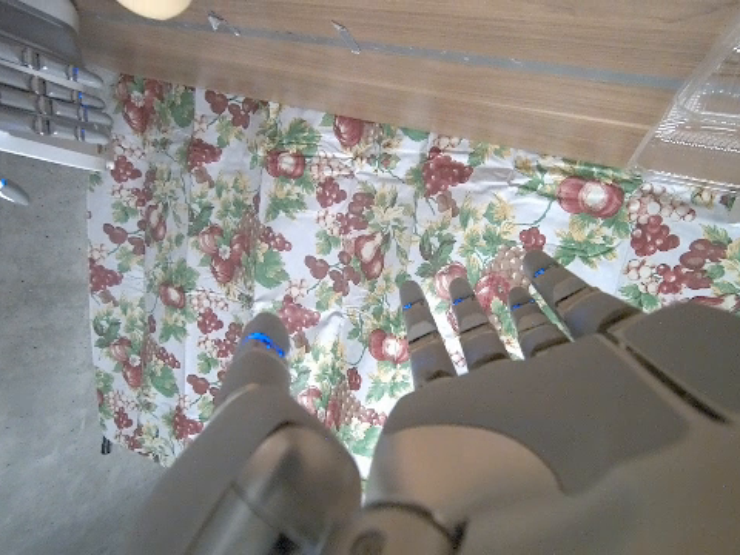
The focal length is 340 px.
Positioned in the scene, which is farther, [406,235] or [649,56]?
[406,235]

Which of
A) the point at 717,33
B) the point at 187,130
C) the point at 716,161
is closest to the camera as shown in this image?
the point at 717,33

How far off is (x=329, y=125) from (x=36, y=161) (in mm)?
672

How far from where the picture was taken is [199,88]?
823mm

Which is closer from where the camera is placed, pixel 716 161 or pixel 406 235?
pixel 716 161

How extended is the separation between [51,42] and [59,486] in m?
1.049

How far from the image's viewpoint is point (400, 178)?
26.07 inches

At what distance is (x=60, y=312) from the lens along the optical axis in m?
0.920

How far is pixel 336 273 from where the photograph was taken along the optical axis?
0.740 metres

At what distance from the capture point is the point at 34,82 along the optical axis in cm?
42.3

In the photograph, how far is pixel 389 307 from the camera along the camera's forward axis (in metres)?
0.653

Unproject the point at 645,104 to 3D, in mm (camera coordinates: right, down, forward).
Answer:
(274, -158, 319)

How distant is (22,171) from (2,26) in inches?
18.74

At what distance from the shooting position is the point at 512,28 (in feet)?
0.912

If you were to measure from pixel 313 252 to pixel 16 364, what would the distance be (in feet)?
2.461

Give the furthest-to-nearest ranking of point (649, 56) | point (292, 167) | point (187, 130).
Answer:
point (187, 130) > point (292, 167) > point (649, 56)

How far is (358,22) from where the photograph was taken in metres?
0.346

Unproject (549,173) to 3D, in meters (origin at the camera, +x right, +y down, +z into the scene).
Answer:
(0.301, -0.159, 0.548)

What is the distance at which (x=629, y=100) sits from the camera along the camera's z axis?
0.322m

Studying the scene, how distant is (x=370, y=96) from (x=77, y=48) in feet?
1.383

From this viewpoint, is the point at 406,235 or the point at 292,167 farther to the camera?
the point at 292,167

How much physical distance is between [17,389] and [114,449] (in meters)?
0.267

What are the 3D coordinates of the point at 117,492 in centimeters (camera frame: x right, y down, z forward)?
(-80.1, 63.7, 115.2)
